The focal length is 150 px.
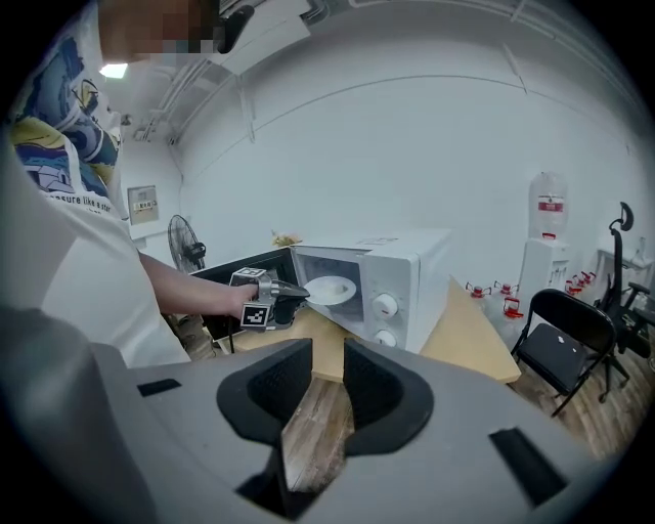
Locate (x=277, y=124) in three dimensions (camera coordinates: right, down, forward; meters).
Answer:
(-0.434, -1.165, 1.035)

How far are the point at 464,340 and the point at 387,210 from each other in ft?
2.806

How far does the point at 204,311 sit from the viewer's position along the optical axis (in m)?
0.245

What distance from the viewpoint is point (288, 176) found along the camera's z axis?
112.6 centimetres

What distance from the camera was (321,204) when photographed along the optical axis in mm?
1098

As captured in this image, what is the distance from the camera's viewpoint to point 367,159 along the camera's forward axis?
90.7 cm

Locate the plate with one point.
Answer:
(331, 291)

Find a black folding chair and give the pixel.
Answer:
(573, 344)

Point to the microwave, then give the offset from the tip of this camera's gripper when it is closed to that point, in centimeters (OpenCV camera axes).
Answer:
(384, 275), offset (9.0, -3.0, 11.6)

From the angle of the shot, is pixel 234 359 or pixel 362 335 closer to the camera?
pixel 234 359

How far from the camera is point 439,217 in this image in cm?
84.9

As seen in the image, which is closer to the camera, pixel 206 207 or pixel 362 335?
pixel 362 335

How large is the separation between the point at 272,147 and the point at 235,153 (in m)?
0.491

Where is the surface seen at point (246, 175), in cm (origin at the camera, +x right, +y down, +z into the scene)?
(-77.8, -80.3, 125.3)

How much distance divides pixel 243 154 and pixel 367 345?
1777 millimetres

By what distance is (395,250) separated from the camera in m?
0.234

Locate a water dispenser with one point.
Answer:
(548, 220)

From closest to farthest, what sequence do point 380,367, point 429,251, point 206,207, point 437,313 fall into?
1. point 380,367
2. point 429,251
3. point 437,313
4. point 206,207

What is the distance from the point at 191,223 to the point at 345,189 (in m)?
2.169

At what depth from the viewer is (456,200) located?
781 mm

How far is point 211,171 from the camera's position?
139.2 centimetres
